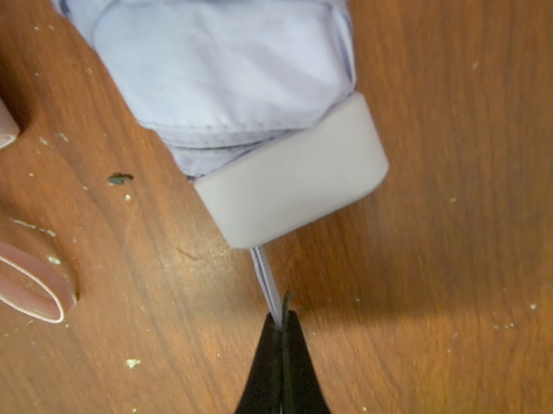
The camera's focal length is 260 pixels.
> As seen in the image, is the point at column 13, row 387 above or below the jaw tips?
Below
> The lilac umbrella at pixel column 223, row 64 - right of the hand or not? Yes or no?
No
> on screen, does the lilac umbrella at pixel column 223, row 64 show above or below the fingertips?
Above
